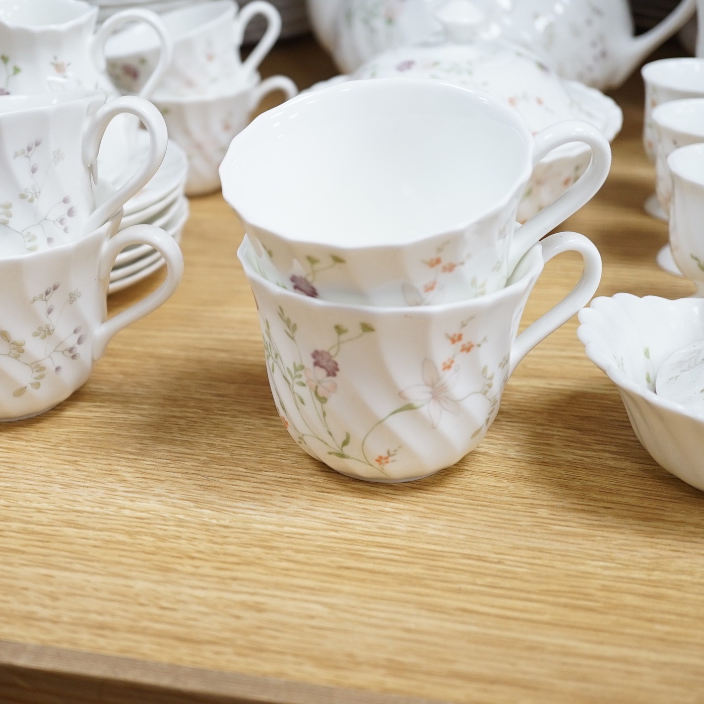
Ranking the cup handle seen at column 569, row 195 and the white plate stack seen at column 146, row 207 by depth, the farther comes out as the white plate stack.
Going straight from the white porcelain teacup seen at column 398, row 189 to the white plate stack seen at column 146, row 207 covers 3.7 inches.
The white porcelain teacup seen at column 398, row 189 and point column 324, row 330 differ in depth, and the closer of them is point column 324, row 330.
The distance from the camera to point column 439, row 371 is 15.8 inches.
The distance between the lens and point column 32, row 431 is 18.2 inches.
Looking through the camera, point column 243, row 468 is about 17.4 inches away.
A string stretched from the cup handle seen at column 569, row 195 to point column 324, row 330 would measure 3.1 inches.
